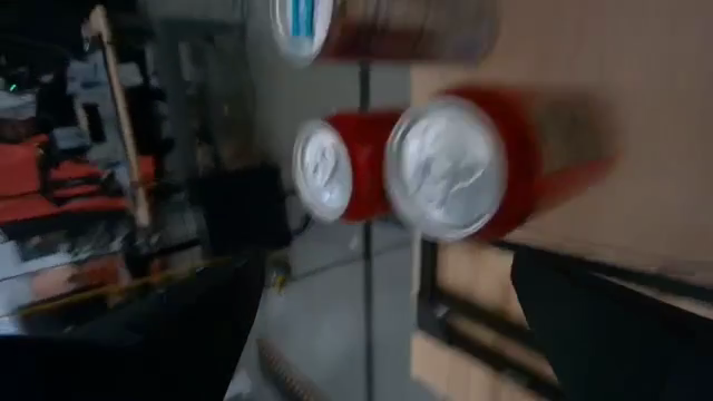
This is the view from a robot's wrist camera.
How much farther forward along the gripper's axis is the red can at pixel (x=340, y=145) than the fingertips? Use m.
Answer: About 0.073m, forward only.
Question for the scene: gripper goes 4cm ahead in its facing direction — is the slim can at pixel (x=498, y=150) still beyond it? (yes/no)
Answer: No
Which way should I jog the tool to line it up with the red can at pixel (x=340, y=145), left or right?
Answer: Left, as far as I can tell.
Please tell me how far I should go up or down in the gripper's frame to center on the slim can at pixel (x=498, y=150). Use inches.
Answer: Move 1.2in up.
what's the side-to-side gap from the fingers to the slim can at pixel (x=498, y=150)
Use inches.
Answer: 1.4in right, approximately.
